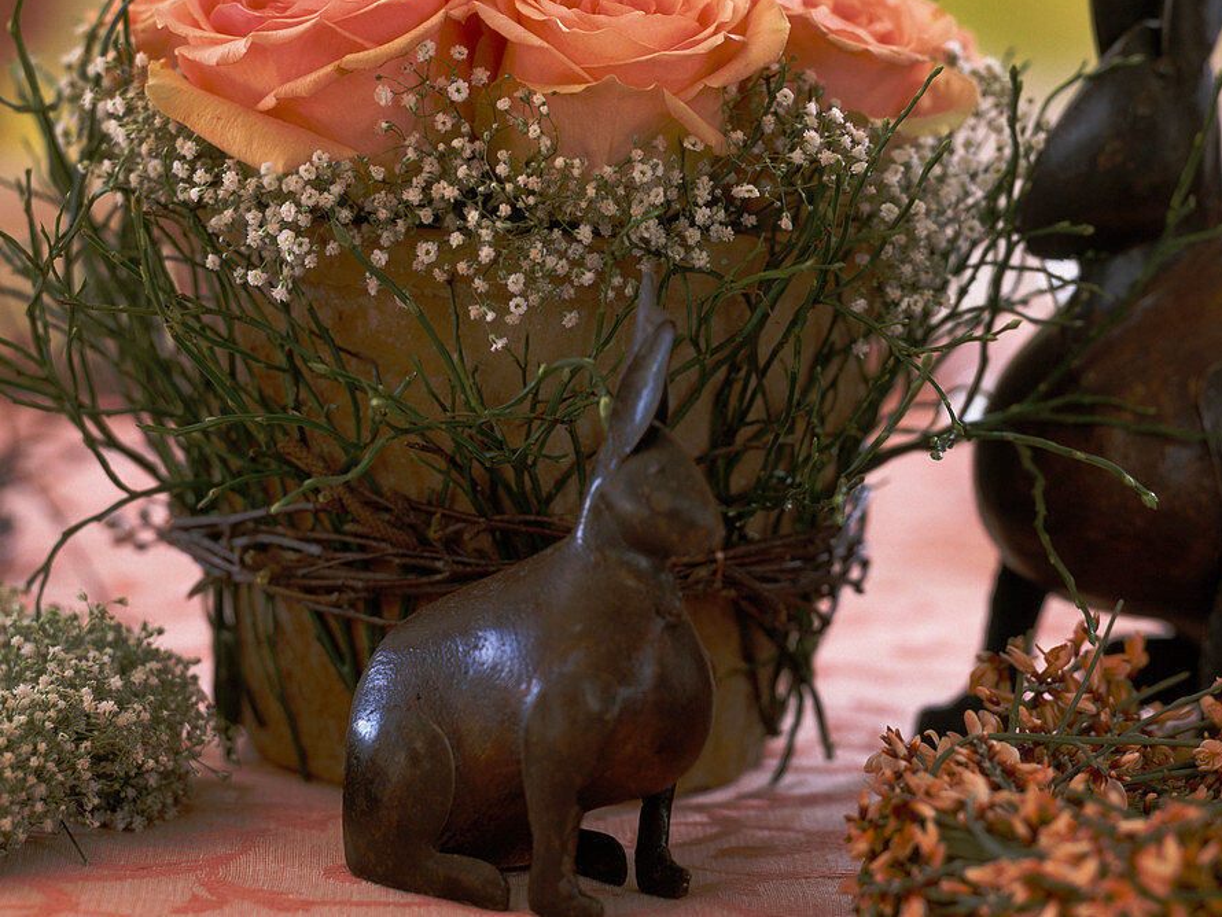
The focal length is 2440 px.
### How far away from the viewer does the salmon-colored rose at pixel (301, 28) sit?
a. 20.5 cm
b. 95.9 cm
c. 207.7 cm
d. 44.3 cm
d

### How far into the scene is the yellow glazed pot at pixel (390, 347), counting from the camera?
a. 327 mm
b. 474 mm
b

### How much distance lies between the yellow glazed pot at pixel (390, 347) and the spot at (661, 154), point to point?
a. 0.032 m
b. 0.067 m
b

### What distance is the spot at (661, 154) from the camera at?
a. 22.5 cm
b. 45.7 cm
b

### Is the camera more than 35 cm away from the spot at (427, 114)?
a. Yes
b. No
a

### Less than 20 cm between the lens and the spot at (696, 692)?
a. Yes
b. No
b

